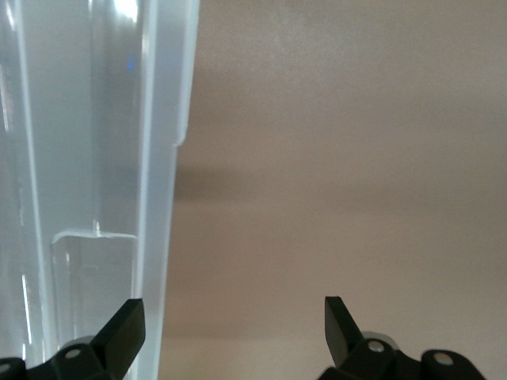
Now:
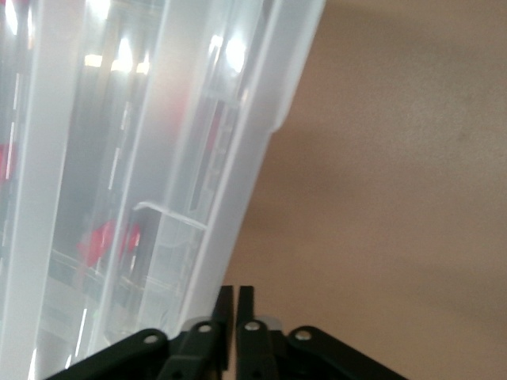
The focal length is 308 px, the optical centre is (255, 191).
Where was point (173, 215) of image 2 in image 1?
moved
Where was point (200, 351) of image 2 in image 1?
on the gripper
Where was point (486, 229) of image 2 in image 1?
[228, 141]
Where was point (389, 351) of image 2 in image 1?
[187, 264]
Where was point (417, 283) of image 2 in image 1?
[189, 202]
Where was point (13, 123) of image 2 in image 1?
out of view
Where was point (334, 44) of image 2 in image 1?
out of view
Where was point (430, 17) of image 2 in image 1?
out of view
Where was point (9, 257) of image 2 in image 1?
out of view
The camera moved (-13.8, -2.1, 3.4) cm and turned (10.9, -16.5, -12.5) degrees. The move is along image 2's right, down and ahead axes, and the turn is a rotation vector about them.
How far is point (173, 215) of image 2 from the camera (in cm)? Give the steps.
Same point in image 1: it moved, so can't triangulate
Depth by eye: about 18.6 cm
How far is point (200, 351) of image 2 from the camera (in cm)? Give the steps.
Same point in image 1: it moves with the camera, so can't triangulate
Depth by eye: about 10.1 cm
